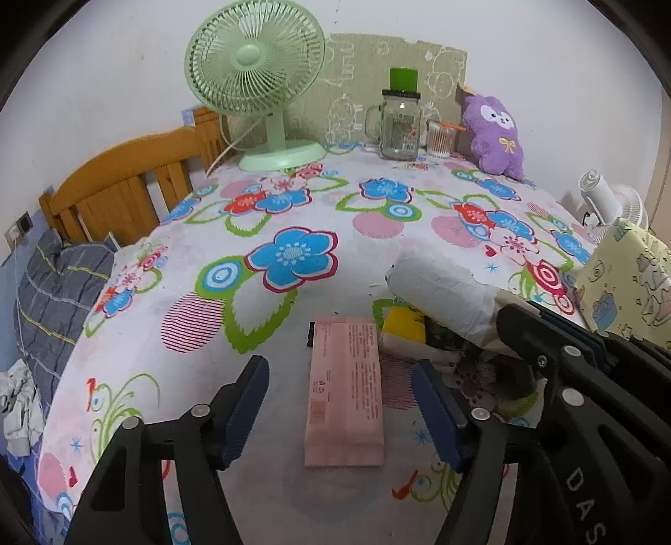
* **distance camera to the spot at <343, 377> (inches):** 5.3
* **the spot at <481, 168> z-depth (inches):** 16.9
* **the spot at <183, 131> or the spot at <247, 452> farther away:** spot at <183, 131>
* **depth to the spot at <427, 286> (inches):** 5.1
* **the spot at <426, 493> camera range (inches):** 3.7
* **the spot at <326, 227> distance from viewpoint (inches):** 10.2
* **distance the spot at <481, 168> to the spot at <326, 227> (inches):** 15.7
